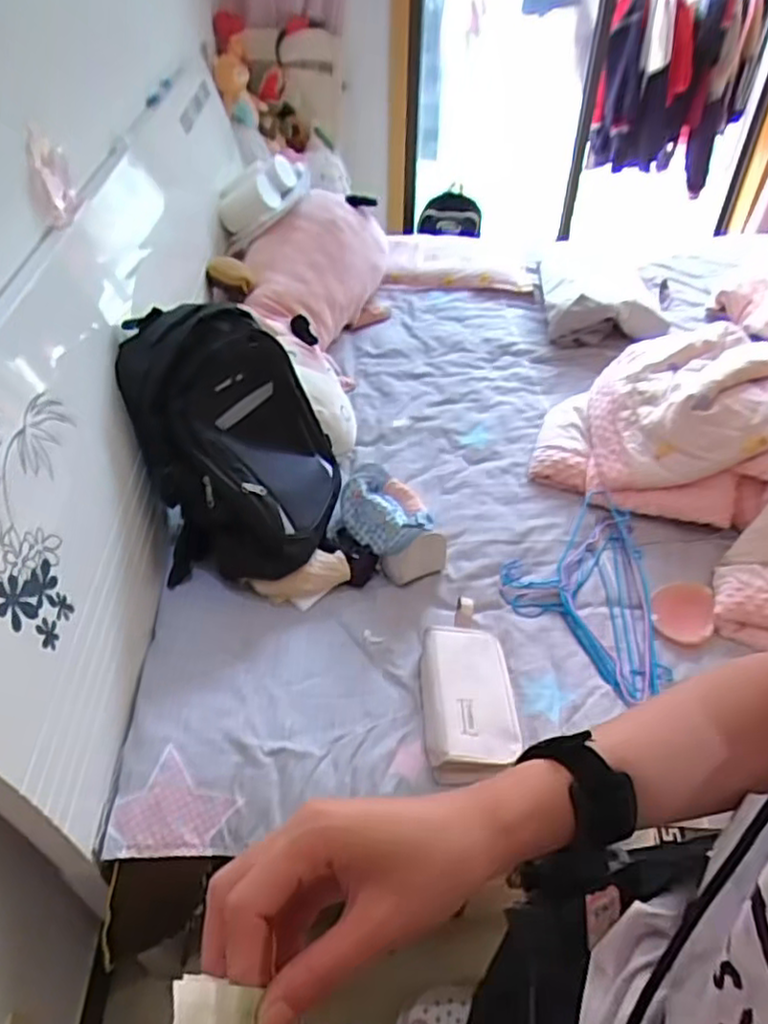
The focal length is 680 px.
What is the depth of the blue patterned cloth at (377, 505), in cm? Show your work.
Endpoints: (345, 483), (409, 544)
Actual span ≈ 14.8 cm
Span in the image = √((409 − 345)² + (544 − 483)²) = 88 px
Distance from the camera = focal length × actual span / span in the image = 680 × 14.8 / 88 = 114.4 cm
